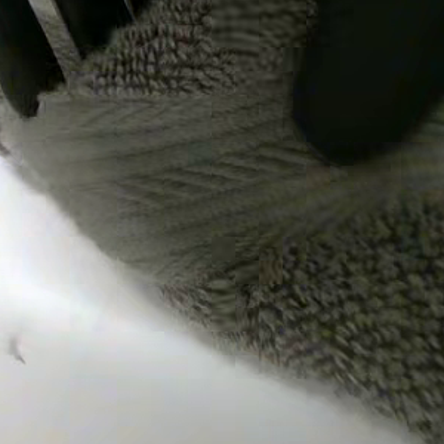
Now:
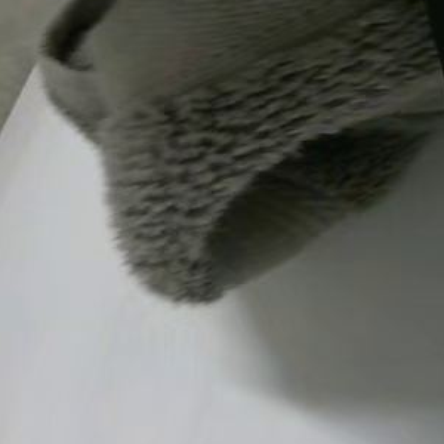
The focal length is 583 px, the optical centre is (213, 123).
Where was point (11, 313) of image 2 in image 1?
out of view
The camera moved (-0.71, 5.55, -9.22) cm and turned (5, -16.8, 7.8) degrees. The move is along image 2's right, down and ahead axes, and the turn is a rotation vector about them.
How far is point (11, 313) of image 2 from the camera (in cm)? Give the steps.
In image 1: out of view, so can't triangulate
Estimated depth ≈ 39.4 cm
